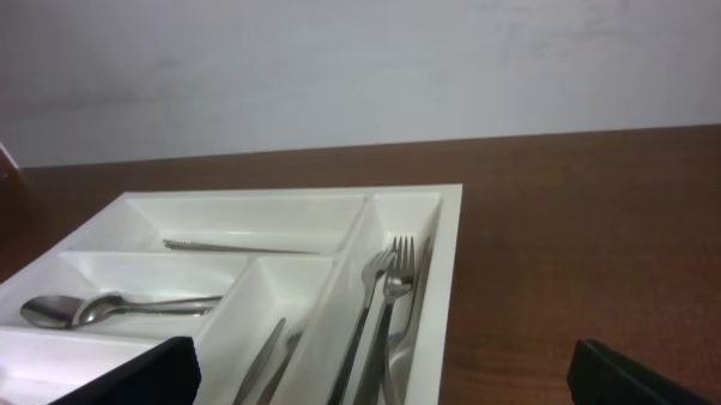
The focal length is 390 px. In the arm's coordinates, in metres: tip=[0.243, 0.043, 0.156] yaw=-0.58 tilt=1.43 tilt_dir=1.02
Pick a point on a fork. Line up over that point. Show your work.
Fork: at (400, 271)
Where the gripper would land: below the picture
Gap right in the picture ≈ -0.008 m
Gap up in the picture ≈ 0.210 m
Picture right, in the arm's axes = (cos(yaw), sin(yaw)) = (cos(-0.58), sin(-0.58)) = (0.836, -0.548)
Picture up, in the arm's axes = (-sin(yaw), cos(yaw)) = (0.548, 0.836)
Move = gap right × picture right + gap up × picture up = -0.008 × (0.836, -0.548) + 0.210 × (0.548, 0.836) = (0.108, 0.180) m
Goal = tip + move = (0.243, 0.043) + (0.108, 0.180) = (0.351, 0.223) m
Length of the move = √(0.108² + 0.180²) = 0.210 m
Already lined up (within 0.02 m)? 0.210 ≥ 0.02, so no
